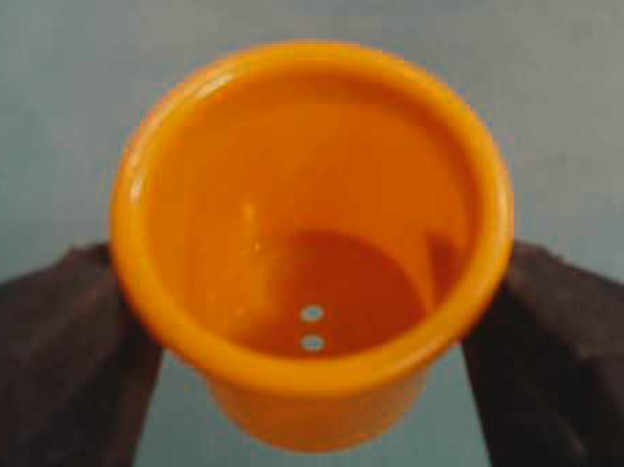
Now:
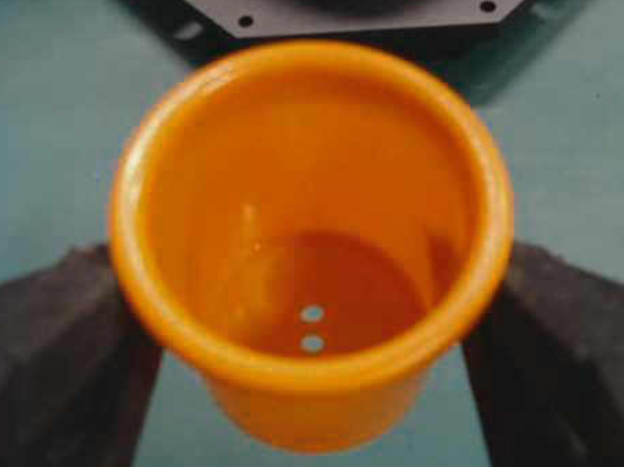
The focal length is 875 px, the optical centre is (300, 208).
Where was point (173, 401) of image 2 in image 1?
hidden
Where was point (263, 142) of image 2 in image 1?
moved
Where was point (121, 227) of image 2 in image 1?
moved
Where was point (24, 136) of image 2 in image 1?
out of view
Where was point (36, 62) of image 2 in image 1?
out of view
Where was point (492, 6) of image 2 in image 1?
out of view
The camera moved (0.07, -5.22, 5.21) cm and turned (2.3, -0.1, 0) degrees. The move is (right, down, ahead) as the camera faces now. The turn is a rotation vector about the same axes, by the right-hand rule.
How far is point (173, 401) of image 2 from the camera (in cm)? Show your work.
In image 1: hidden, so can't triangulate
Depth by eye ≈ 21.3 cm
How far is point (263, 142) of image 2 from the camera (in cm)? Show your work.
In image 1: it moved, so can't triangulate
Depth by eye ≈ 14.3 cm
